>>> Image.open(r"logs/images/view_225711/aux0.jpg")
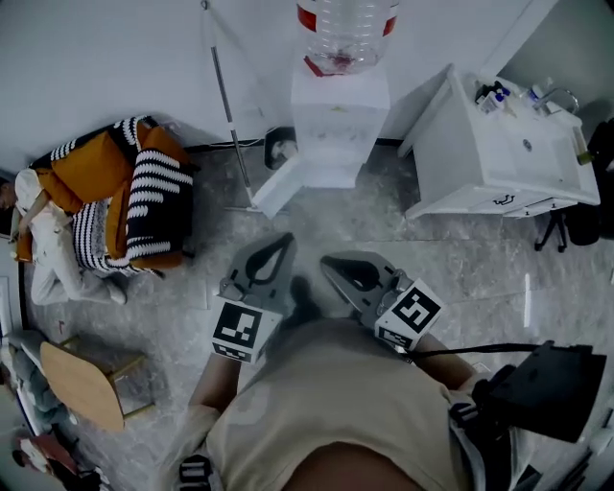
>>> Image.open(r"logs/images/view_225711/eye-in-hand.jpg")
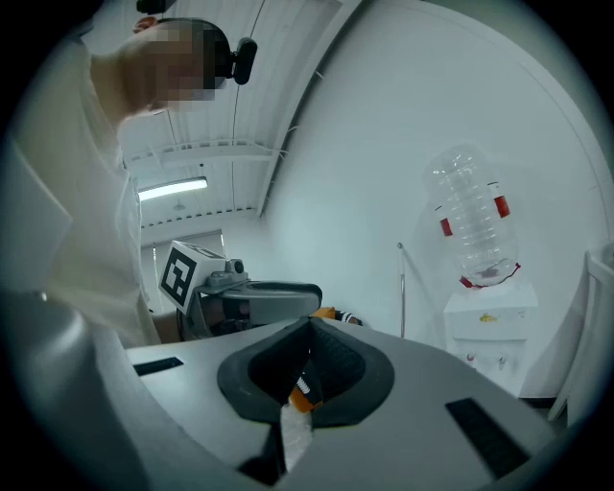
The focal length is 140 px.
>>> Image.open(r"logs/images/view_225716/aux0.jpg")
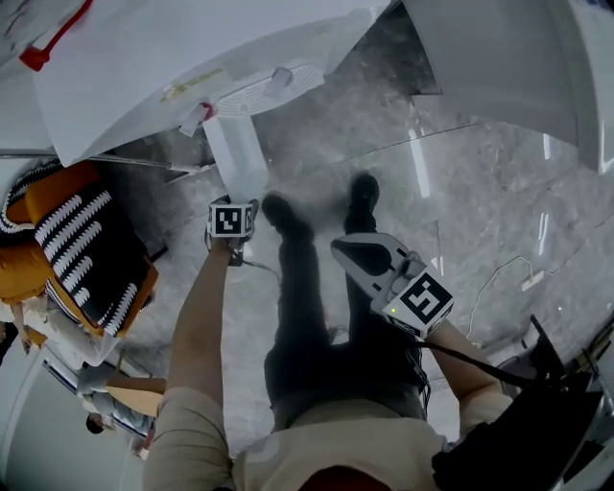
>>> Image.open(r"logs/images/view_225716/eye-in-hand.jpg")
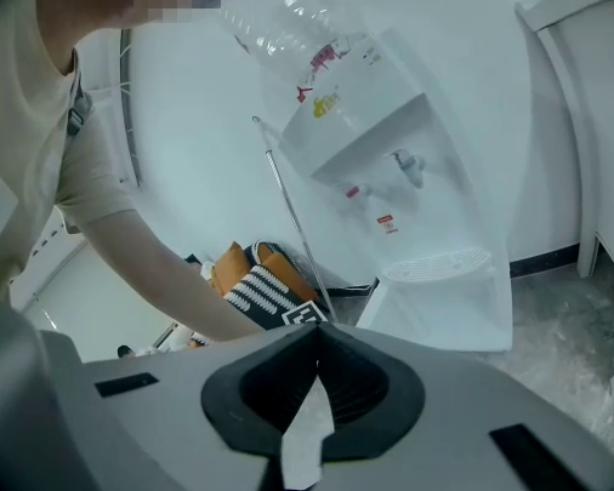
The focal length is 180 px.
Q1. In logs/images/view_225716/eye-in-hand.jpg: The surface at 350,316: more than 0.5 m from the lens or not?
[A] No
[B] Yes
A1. B

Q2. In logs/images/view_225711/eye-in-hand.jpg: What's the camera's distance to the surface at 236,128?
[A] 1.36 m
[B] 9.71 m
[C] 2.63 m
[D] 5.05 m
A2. A

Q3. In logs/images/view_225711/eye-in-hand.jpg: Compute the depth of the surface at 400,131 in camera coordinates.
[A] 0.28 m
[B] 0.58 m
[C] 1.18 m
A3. B

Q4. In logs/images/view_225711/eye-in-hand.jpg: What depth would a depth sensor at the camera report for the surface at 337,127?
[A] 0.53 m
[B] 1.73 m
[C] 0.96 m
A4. C

